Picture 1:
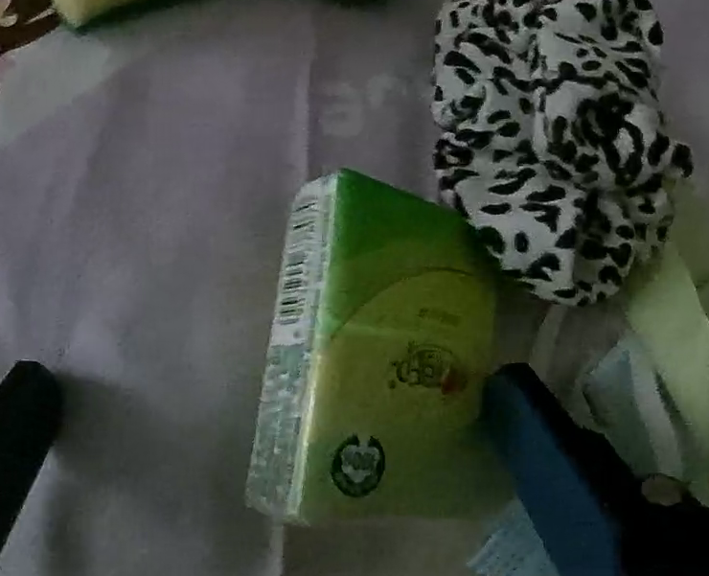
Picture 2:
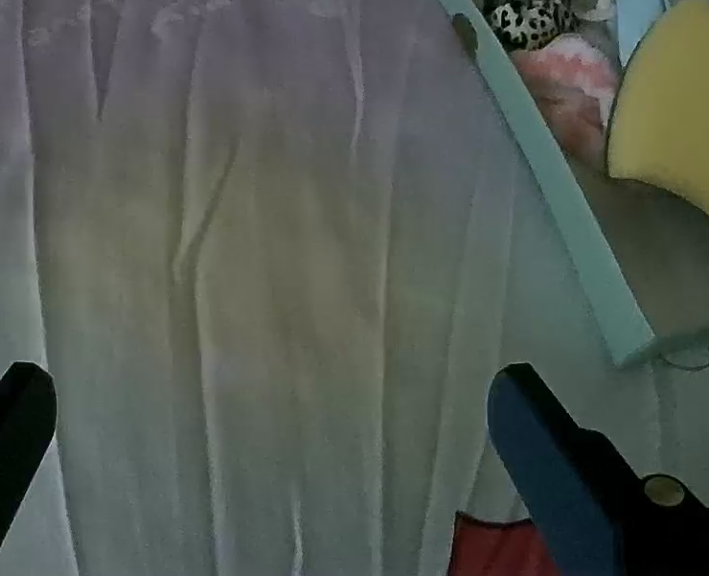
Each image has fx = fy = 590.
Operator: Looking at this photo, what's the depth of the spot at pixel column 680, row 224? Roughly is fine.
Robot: It's roughly 24 centimeters from the lens.
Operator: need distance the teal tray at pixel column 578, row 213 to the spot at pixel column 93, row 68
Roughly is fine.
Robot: My estimate is 22 centimeters.
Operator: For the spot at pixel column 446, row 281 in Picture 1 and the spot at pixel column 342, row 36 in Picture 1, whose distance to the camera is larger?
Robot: The spot at pixel column 342, row 36 in Picture 1, it's more distant.
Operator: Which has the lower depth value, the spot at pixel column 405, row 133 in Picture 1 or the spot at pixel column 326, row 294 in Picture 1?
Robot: The spot at pixel column 326, row 294 in Picture 1, I think.
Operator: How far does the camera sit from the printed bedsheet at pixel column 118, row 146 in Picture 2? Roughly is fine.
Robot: Close to 22 centimeters.
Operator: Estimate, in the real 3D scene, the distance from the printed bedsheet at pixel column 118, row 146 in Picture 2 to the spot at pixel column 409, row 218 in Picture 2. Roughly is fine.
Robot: Estimated: 12 centimeters.
